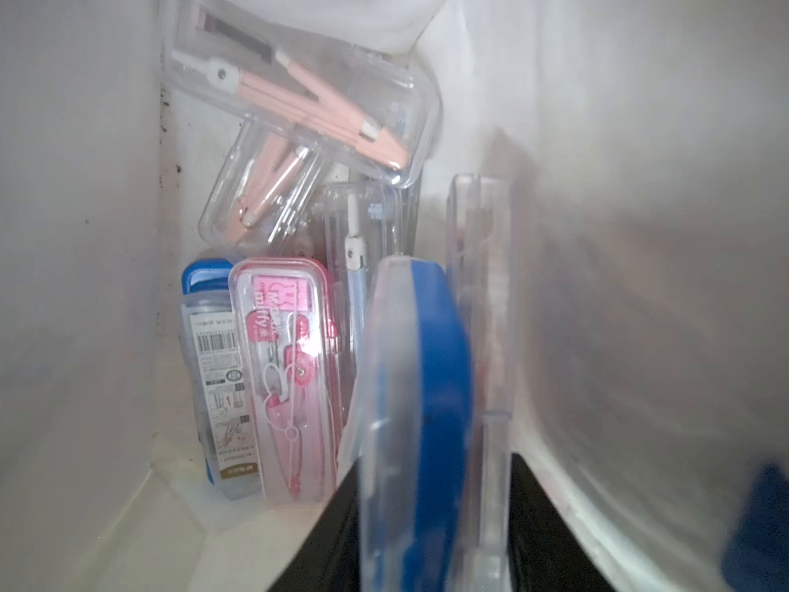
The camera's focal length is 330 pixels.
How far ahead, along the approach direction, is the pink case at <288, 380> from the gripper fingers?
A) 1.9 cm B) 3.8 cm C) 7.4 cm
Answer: C)
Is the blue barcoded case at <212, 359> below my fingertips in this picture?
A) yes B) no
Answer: B)
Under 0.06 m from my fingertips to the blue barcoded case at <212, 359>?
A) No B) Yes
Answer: A)
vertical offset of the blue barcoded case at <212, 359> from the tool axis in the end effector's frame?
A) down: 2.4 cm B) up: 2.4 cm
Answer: A)
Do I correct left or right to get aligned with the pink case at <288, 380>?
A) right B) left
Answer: B)
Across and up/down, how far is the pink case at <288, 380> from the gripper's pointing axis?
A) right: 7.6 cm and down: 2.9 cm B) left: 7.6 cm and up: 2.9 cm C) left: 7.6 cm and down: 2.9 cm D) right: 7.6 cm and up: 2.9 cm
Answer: C)
